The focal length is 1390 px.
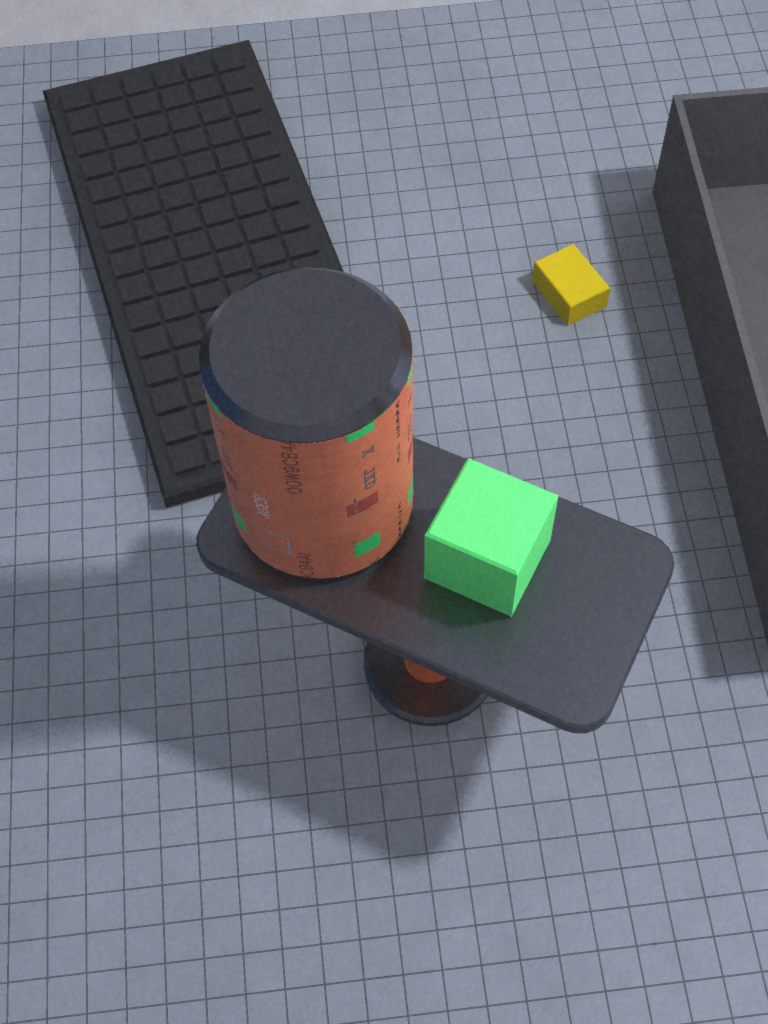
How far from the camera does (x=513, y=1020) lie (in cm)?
58.5

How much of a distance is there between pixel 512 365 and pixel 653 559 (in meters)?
0.219

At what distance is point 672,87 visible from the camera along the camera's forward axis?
2.783 feet

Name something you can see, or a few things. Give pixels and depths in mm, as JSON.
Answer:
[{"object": "block", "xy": [570, 284], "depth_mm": 754}, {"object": "keyboard", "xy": [183, 226], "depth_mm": 779}]

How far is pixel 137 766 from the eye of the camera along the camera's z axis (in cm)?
64.3

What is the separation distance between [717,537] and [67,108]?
1.492ft

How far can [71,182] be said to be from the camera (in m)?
0.802

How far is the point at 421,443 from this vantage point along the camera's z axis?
23.09 inches

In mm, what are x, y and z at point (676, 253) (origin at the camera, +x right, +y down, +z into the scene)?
(161, -143, 766)

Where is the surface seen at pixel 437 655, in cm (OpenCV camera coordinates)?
(2.1, 5.6, 53.9)

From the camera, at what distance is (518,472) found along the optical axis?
0.716 m

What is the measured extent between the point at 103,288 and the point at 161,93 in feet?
0.477

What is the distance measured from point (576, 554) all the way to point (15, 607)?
0.948ft

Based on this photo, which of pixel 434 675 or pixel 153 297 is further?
pixel 153 297

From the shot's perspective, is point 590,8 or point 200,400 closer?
point 200,400

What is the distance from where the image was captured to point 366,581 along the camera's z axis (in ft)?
1.821

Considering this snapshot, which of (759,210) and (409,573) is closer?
(409,573)

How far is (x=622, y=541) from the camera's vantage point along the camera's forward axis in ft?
1.843
